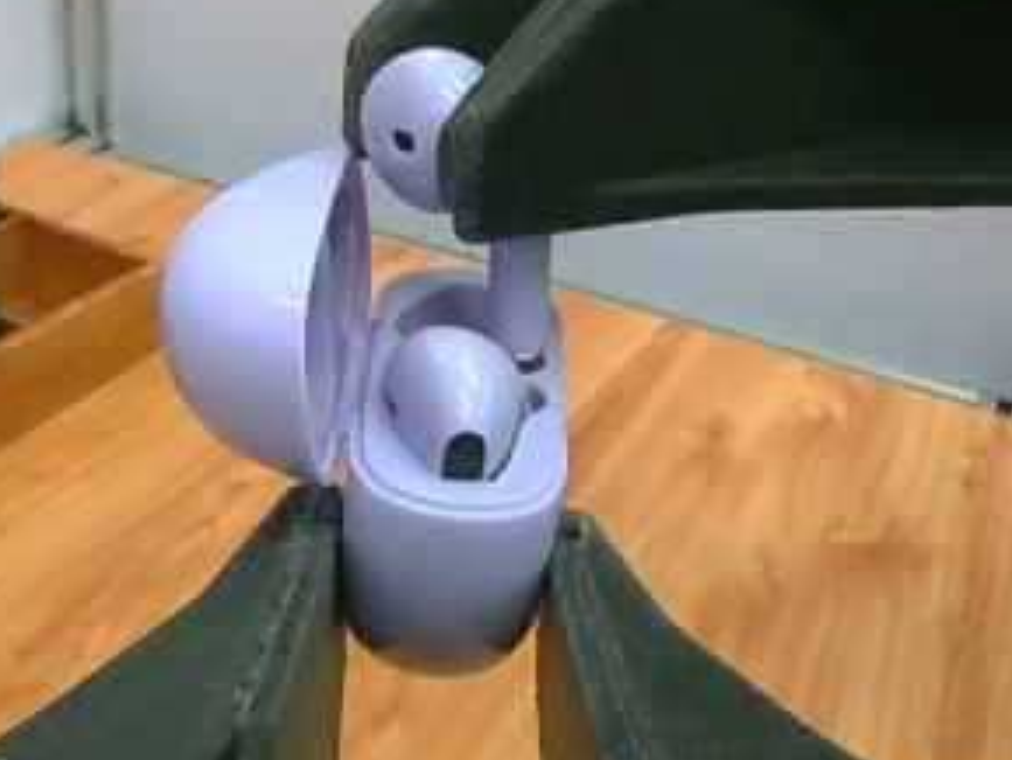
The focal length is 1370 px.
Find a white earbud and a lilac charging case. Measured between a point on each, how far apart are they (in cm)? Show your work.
White earbud: at (453, 390), depth ≈ 12.1 cm
Lilac charging case: at (274, 330), depth ≈ 11.8 cm
Offset across the image ≈ 1.6 cm
Depth offset = 12.1 - 11.8 = 0.3 cm
Distance = sqrt(offset across the image^2 + depth offset^2) = sqrt(1.6^2 + 0.3^2) = 1.6 cm
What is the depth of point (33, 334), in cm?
59.1
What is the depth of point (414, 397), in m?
0.123
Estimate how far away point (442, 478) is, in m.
0.120
